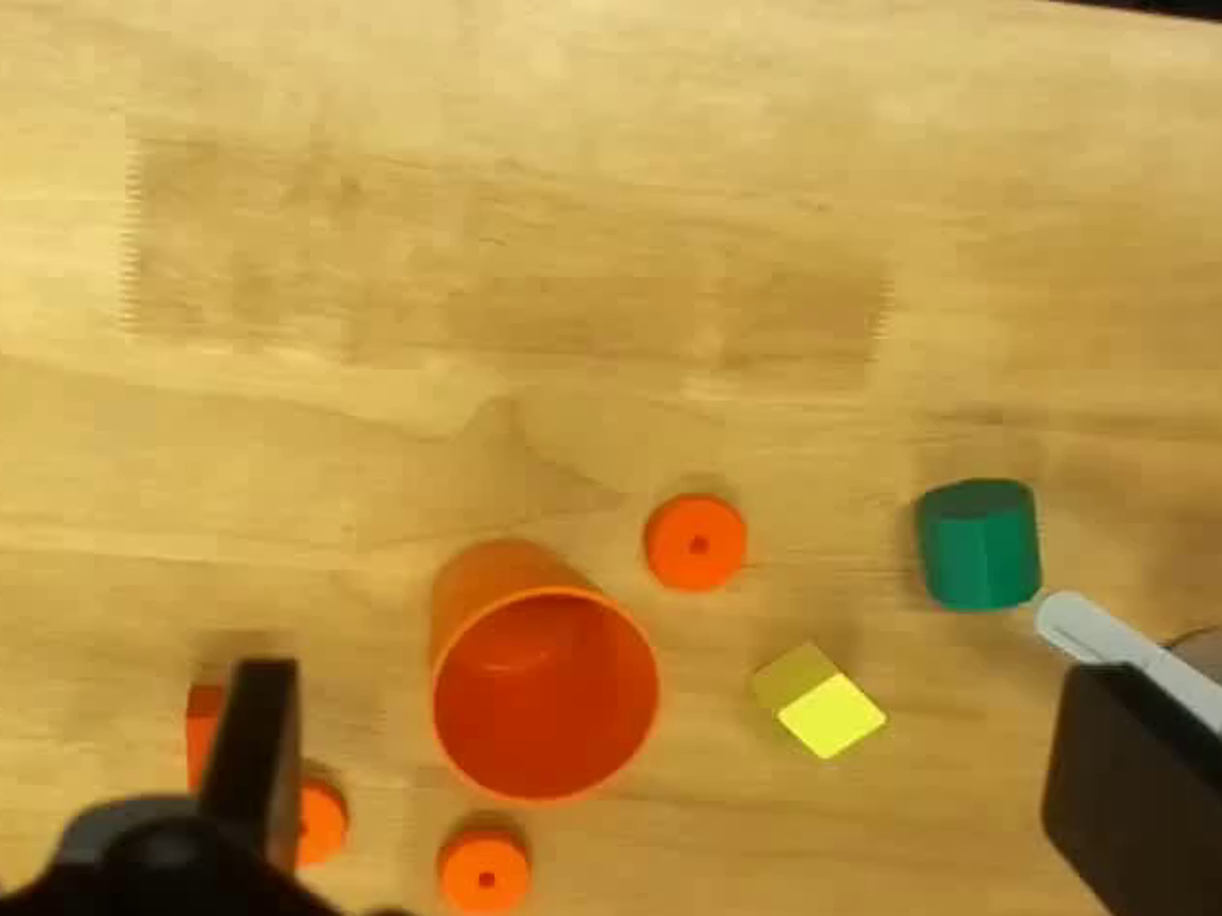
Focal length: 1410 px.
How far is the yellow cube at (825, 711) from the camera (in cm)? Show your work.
Real span: about 4.1 cm
Edges: (776, 661), (856, 742)
Apparent span = sqrt((856 - 776)^2 + (742 - 661)^2) = 114 px
Depth = focal length * real span / apparent span = 1410 * 4.1 / 114 = 50.7 cm
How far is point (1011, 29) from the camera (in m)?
0.483
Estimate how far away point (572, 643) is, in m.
0.533
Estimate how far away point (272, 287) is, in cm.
48.7
